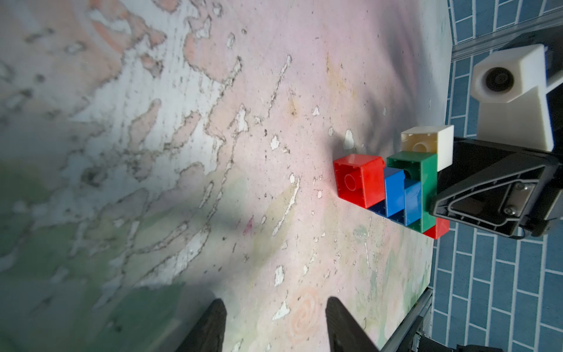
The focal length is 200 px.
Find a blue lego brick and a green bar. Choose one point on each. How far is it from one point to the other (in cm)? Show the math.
Blue lego brick: at (391, 206), depth ≈ 15.6 cm
Green bar: at (419, 164), depth ≈ 16.3 cm
Difference in the image plane ≈ 4.2 cm
Depth difference = 16.3 − 15.6 = 0.7 cm
Distance = √(difference in the image plane² + depth difference²) = √(4.2² + 0.7²) = 4.3 cm
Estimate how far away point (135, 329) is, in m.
0.07
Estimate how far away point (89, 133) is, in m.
0.06
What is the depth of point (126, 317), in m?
0.07
